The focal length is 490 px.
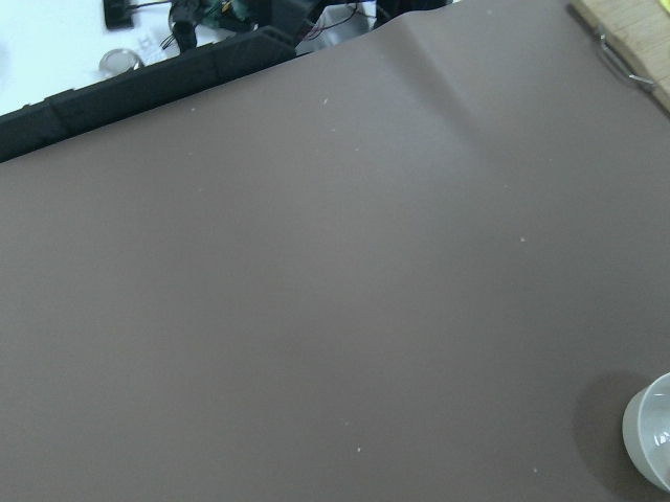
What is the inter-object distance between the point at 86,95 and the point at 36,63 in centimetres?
19.1

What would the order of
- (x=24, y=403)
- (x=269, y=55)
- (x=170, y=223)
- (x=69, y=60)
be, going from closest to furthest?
(x=24, y=403) < (x=170, y=223) < (x=269, y=55) < (x=69, y=60)

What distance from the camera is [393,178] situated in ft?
1.86

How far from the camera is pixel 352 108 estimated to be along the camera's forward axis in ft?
1.97

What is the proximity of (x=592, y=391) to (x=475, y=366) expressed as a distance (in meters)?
0.12

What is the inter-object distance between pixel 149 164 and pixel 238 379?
266mm

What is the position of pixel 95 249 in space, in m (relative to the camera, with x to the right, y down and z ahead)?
(-0.254, -0.005, 0.516)

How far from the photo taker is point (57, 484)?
1.425 feet

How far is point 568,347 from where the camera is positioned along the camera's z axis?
1.650ft

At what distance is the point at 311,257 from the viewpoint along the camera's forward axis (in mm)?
526

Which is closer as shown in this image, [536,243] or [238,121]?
[536,243]

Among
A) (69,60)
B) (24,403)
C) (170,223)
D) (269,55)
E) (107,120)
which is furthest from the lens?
(69,60)

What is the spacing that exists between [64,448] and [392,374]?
1.028 ft

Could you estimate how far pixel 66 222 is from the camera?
52.6 centimetres

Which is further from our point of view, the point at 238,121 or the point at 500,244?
the point at 238,121

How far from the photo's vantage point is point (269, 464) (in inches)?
17.67

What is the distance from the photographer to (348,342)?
49.4cm

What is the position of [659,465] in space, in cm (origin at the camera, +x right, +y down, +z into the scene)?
(29.4, 19.3, 44.0)

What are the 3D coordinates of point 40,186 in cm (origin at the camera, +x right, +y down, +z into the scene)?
(-32.8, -7.5, 54.0)

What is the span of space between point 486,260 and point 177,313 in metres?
0.33

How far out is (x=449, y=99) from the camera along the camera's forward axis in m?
0.61

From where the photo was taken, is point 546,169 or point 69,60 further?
point 69,60

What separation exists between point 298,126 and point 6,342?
385 millimetres
